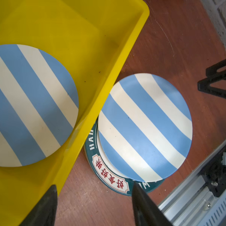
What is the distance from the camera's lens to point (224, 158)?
0.38 meters

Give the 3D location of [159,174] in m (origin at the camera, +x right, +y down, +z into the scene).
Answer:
(0.089, 0.112, 0.257)

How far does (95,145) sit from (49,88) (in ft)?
0.43

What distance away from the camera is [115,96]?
0.839 ft

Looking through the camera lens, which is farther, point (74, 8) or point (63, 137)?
point (74, 8)

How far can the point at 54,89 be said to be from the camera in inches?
8.99

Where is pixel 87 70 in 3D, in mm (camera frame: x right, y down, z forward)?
(-58, -87, 279)

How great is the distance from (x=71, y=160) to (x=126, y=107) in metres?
0.15

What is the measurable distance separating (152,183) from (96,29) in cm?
35.3

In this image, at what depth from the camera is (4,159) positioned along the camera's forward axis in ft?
0.57

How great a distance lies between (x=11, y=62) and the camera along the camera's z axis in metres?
0.21

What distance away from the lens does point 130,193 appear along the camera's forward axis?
246 mm

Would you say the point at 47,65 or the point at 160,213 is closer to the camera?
the point at 160,213

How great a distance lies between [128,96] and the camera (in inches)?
10.42

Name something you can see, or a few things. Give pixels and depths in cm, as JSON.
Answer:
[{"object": "green-rimmed printed plate", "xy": [105, 174], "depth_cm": 23.4}, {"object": "blue-white striped plate", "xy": [9, 105], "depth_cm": 19.2}]

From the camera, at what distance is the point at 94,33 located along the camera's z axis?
1.017ft

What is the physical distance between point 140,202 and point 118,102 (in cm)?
19.1

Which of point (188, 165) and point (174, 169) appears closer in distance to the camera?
point (174, 169)
